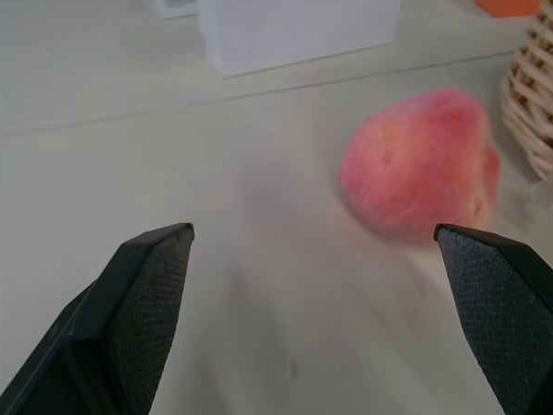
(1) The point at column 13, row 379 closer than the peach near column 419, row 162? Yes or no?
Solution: Yes.
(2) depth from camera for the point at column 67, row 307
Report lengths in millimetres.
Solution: 65 millimetres.
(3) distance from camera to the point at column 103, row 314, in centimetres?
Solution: 6.1 centimetres.
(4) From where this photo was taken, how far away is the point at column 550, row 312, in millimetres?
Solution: 60 millimetres.
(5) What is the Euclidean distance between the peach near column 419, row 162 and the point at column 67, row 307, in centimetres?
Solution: 12.1 centimetres.
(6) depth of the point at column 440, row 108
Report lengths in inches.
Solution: 5.3 inches.
